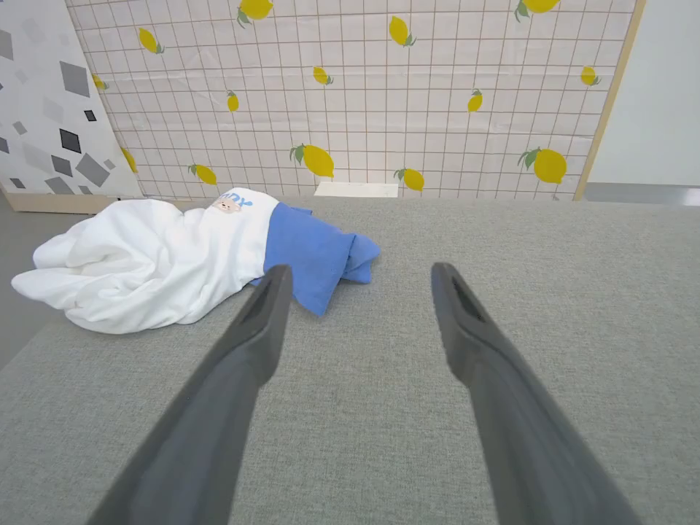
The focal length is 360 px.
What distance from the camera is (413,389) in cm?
23.0

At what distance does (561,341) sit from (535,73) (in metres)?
0.742

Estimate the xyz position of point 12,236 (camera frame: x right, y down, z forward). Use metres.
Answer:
(-1.119, -0.085, 1.124)

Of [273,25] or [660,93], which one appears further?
[660,93]

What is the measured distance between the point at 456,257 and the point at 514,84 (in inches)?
25.72

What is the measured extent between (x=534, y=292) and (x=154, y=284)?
0.303m

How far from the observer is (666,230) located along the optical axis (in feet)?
1.193

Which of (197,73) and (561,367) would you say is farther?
(197,73)

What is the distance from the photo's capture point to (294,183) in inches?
39.65

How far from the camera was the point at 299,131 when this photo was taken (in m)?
0.910

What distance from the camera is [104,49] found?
2.747ft

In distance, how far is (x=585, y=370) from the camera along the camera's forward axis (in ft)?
0.762

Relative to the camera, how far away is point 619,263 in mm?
315

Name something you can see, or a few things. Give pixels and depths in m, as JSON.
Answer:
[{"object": "garment", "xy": [173, 258], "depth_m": 0.286}]

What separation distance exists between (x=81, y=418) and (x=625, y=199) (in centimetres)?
138.1

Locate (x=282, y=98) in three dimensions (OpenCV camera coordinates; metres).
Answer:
(-0.168, -0.409, 0.863)

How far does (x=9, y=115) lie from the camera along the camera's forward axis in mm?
982

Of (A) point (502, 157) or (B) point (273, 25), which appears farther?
(A) point (502, 157)
